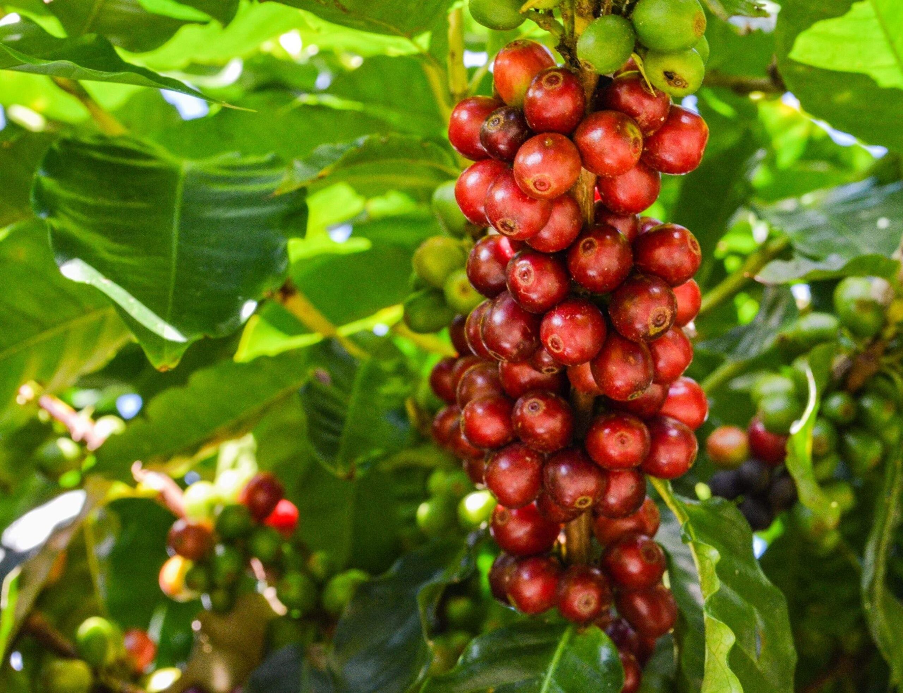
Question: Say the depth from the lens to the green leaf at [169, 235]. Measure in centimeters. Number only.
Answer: 36

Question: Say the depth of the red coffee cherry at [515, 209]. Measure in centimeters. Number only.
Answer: 28

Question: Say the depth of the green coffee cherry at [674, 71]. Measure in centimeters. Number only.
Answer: 27

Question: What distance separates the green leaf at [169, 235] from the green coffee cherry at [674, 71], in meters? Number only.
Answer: 0.16

